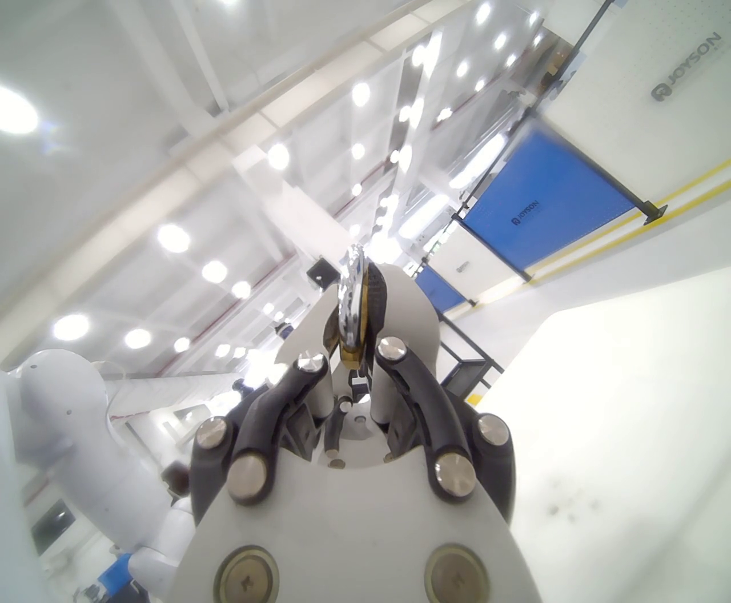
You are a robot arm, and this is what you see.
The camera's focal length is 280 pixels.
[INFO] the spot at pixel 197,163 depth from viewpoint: 92.5 inches
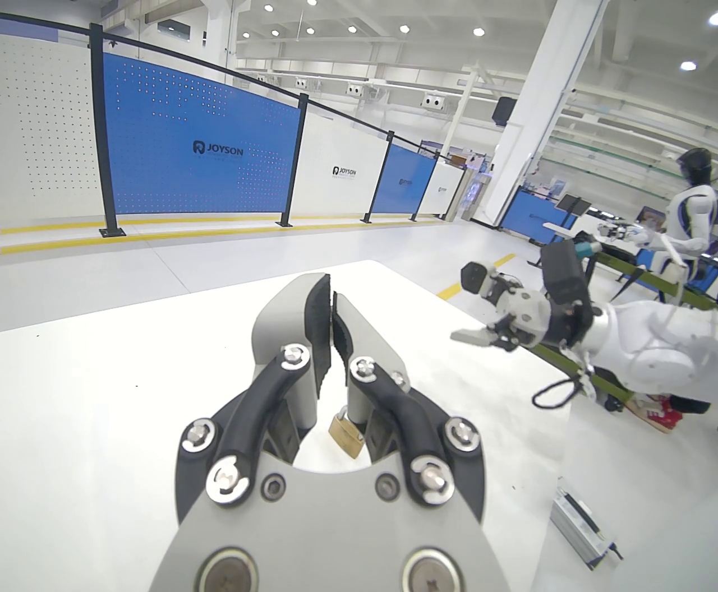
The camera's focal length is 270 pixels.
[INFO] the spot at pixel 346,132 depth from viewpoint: 108.7 inches
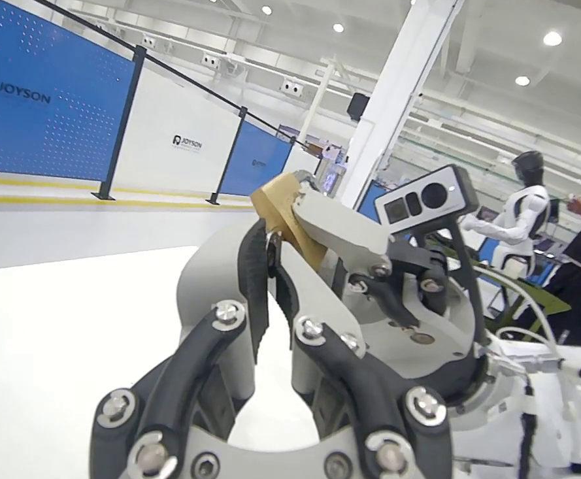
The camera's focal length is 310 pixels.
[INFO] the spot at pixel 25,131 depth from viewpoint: 70.7 inches
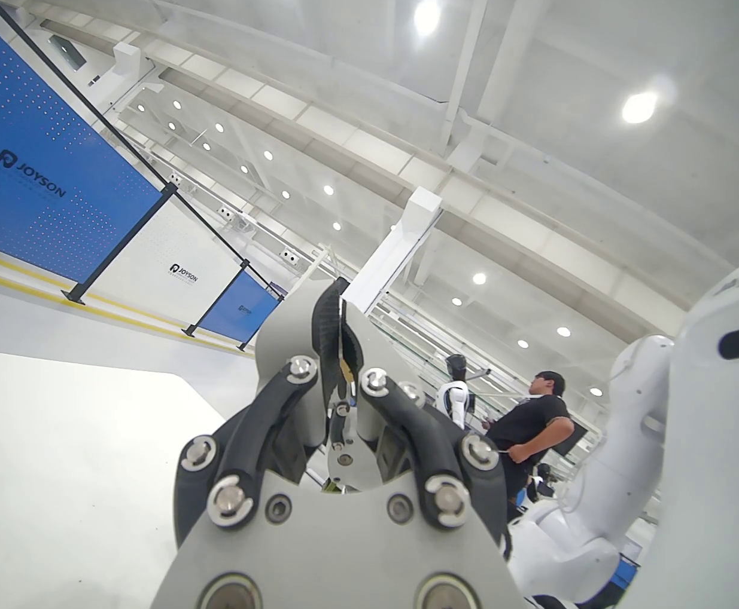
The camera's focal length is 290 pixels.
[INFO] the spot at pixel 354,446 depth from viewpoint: 8.7 inches
